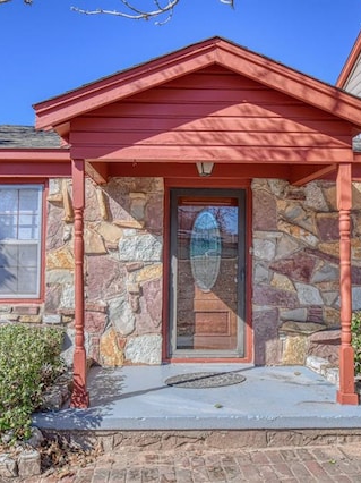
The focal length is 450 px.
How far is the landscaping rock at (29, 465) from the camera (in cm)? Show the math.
Edges: (29, 451), (29, 476)
True span: about 17.8 cm
Span in pixels = 476 - 451 = 25 px
Distance from the camera = focal length * true span / span in pixels = 450 * 17.8 / 25 = 320.4 cm
